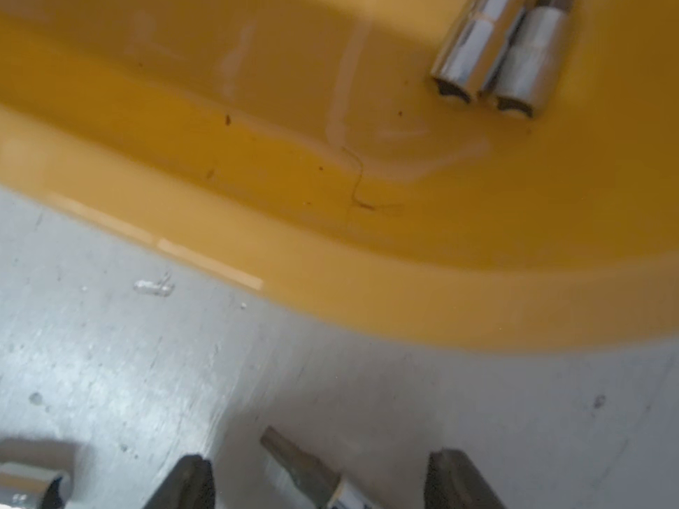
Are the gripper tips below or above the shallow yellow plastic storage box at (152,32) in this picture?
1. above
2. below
2
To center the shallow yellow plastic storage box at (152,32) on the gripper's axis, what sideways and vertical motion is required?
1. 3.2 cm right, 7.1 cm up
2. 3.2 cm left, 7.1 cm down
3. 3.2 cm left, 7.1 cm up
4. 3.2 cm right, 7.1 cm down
3
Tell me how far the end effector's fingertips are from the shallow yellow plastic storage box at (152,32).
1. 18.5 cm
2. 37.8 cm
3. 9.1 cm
3
